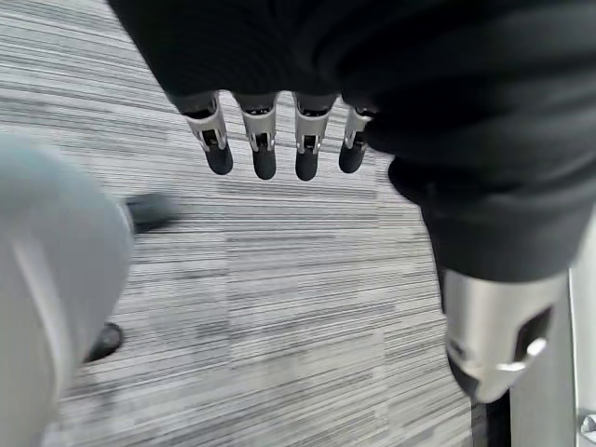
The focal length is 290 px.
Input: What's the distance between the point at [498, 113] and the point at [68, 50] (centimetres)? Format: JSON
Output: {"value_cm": 70.5}
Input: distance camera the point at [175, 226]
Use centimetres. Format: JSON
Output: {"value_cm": 57.4}
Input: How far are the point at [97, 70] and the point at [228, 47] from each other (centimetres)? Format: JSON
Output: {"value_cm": 63.7}
